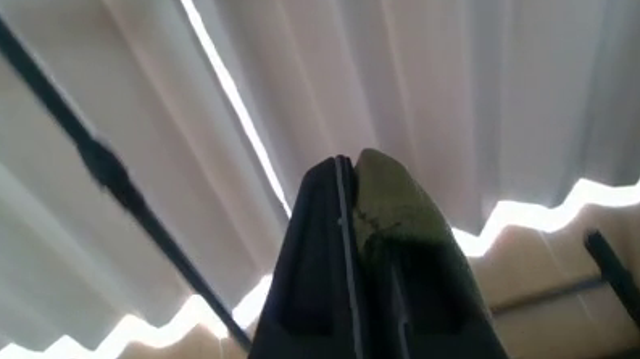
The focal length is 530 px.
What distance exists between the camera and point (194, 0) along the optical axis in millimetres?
717

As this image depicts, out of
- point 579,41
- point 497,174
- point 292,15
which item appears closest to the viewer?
point 292,15

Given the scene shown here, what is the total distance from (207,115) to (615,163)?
0.904 meters

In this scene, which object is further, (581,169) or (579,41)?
(581,169)

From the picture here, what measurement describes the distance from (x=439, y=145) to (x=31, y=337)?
3.541ft

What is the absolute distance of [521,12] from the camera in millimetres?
866

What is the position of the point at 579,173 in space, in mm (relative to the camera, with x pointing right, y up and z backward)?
(583, 14, -1189)

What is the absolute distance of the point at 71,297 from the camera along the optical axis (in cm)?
119.5

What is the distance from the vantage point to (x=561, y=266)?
1.185 meters

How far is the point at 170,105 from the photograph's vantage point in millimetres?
881

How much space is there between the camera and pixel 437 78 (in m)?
0.911

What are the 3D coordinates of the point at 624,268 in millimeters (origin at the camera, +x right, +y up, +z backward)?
(658, -192, -1135)

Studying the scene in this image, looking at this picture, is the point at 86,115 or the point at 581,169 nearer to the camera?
the point at 86,115

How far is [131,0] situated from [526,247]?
986 millimetres

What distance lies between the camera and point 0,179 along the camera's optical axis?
2.933ft

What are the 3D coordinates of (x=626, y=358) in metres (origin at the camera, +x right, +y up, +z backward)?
(0.601, -0.352, -1.022)

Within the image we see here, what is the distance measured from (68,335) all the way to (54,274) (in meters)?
0.217

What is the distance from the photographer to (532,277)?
118.6 centimetres

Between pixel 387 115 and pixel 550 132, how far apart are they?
1.186 feet

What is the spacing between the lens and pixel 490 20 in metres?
0.853

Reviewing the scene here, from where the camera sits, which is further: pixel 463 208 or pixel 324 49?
pixel 463 208

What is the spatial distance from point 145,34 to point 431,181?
0.636 meters

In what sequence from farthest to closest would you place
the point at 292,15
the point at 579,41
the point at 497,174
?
the point at 497,174 → the point at 579,41 → the point at 292,15
